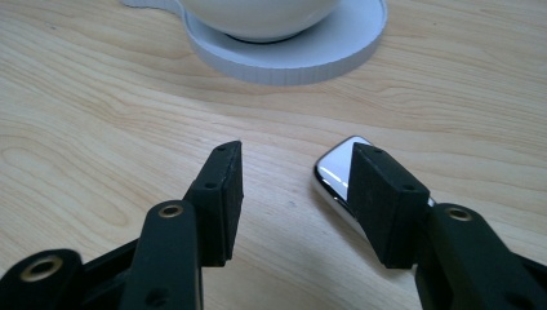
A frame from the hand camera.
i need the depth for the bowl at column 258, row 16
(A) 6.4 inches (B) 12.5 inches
A
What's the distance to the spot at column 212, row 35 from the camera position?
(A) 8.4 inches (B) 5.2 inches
A
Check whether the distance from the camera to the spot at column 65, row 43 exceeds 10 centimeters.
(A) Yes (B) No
A
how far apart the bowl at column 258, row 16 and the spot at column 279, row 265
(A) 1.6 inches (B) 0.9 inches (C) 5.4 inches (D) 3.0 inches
C
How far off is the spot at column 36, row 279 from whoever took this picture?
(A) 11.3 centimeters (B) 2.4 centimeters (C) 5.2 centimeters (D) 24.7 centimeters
C
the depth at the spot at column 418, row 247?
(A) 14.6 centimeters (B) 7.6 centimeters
B
